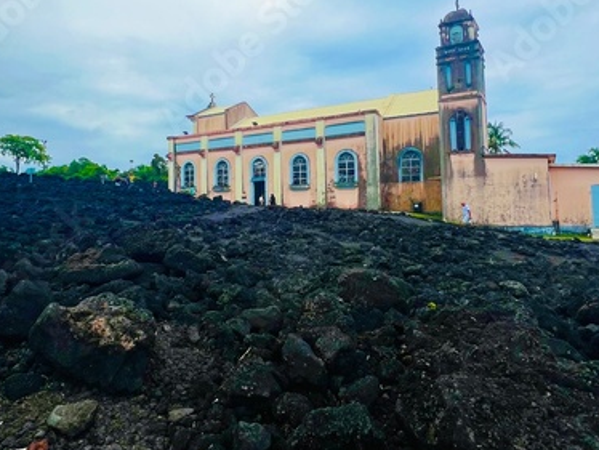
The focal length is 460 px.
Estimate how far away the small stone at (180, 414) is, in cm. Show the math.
Opposite edges: (167, 415), (193, 413)
True span ~ 22.7 cm
Span in pixels = sqrt((193 - 167)**2 + (415 - 413)**2) = 26 px
Distance from the camera = focal length * true span / span in pixels = 460 * 22.7 / 26 = 401.6 cm
